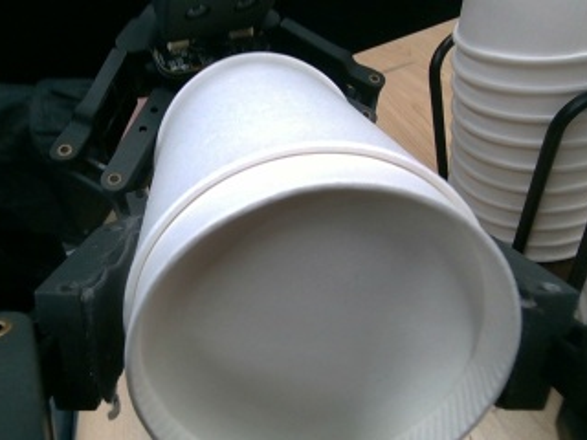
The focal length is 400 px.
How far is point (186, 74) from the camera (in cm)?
16.6
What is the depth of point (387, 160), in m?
0.06
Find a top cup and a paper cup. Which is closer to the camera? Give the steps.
Top cup: pixel (525, 30), depth ~ 16.4 cm
Paper cup: pixel (303, 292), depth ~ 6.6 cm
Compare the depths: 6.6 < 16.4
Closer to the camera: paper cup
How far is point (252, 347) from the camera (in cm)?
6.9
